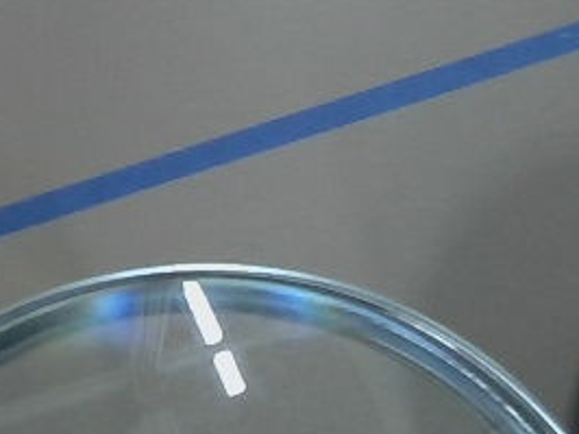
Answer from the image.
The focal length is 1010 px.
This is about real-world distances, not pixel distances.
Straight-line distance, the point at (462, 330) to the point at (247, 97): 11.4 cm.
In this image, the depth of the point at (35, 79) is roughly 36.1 cm.
The depth of the point at (432, 258) is 37.1 cm.
Along the camera's viewing axis, the point at (214, 179) is 36.5 cm out.
